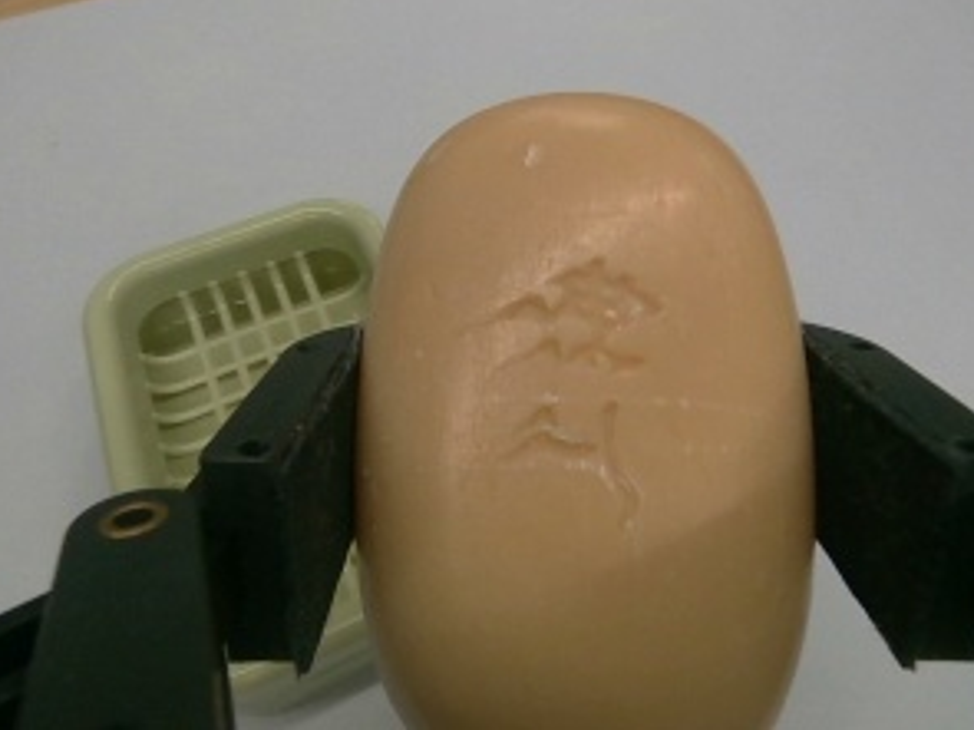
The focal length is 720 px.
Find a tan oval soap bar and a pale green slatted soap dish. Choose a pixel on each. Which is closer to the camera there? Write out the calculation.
Tan oval soap bar: pixel (589, 490), depth ≈ 7.3 cm
Pale green slatted soap dish: pixel (193, 315), depth ≈ 20.7 cm
Compare the depths: 7.3 < 20.7
Closer: tan oval soap bar
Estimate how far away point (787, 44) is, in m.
0.304
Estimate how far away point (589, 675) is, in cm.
7.1
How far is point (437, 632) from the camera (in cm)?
7.4
